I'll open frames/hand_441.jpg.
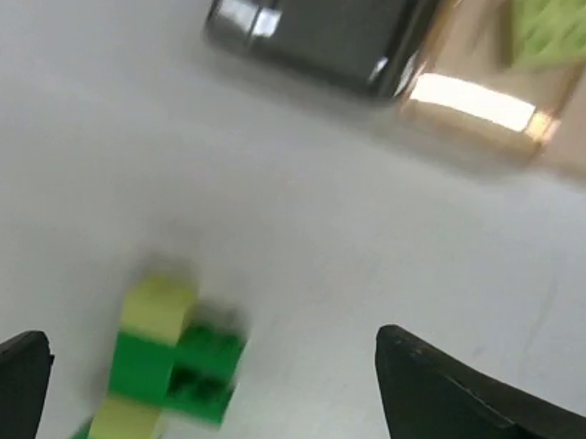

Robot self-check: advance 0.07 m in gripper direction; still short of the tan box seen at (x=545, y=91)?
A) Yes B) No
A) Yes
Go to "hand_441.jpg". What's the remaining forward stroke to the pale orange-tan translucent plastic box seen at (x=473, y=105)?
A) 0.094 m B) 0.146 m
B) 0.146 m
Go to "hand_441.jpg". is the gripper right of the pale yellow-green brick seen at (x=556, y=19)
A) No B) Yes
A) No
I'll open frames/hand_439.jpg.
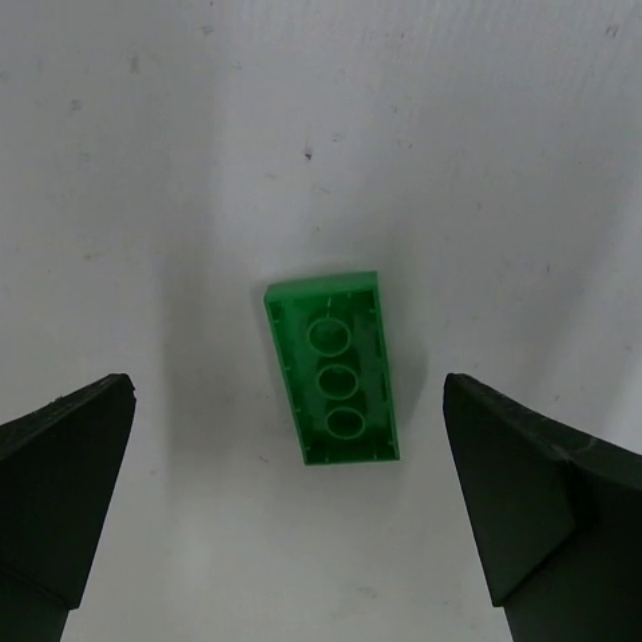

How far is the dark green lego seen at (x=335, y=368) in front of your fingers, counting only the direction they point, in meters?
0.010 m
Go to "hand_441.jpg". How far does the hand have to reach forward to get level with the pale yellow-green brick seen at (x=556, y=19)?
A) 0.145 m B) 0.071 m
A) 0.145 m
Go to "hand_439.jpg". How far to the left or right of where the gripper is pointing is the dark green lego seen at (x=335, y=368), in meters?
0.015 m to the right
